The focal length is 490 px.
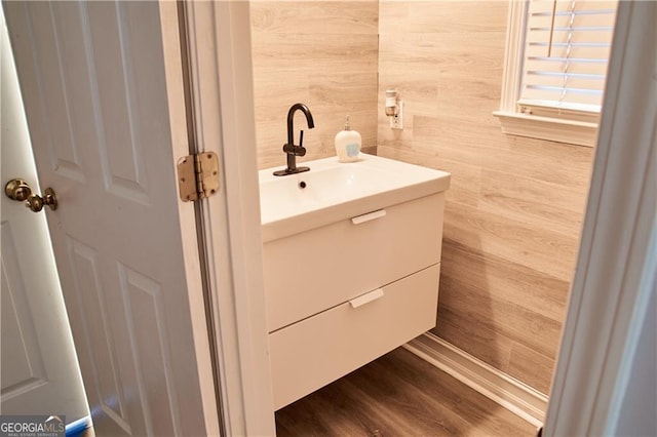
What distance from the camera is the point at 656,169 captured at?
0.42 m

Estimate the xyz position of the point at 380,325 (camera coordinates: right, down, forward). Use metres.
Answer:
(0.19, 0.38, 1.77)

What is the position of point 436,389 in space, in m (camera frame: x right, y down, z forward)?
(0.44, 0.70, 2.02)

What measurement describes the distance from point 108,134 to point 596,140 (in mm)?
939

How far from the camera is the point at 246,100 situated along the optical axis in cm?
96

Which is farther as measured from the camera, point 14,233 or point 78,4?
point 14,233

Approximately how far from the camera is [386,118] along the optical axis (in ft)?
7.06

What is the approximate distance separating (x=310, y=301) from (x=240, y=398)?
43 centimetres

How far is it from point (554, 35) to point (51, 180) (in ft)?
5.08

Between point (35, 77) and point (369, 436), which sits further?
point (369, 436)

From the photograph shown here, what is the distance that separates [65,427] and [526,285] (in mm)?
1702

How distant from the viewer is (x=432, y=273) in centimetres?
190

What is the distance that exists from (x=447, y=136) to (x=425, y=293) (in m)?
0.62

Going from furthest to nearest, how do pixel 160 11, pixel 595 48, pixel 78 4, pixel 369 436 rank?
1. pixel 369 436
2. pixel 595 48
3. pixel 78 4
4. pixel 160 11

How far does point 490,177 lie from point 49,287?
1563 millimetres

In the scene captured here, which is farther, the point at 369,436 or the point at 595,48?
the point at 369,436

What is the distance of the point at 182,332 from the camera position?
1058mm

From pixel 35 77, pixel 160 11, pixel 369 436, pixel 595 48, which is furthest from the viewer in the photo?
pixel 369 436

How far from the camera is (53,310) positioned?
5.32ft

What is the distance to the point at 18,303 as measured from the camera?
155 centimetres

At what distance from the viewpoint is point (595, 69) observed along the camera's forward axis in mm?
1482

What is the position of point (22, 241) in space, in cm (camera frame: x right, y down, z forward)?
(-94, 7, 151)

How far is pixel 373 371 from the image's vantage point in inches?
84.2
